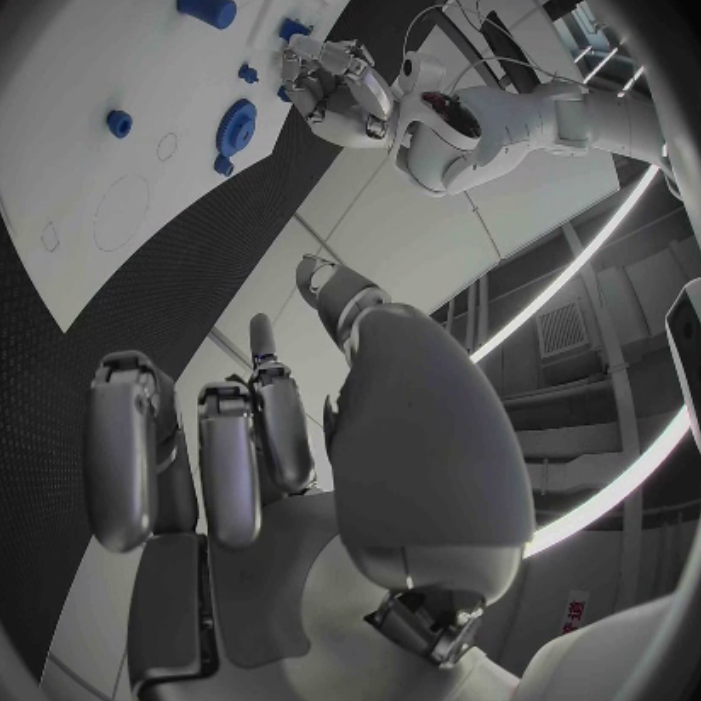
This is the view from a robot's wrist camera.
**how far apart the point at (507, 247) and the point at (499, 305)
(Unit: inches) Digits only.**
78.4

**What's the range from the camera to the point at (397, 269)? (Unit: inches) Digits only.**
61.2

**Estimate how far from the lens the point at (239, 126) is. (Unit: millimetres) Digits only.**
189

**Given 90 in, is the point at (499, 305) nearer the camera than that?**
No.

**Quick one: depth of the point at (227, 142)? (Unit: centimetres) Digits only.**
19.1

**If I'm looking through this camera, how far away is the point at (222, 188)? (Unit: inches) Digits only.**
10.9

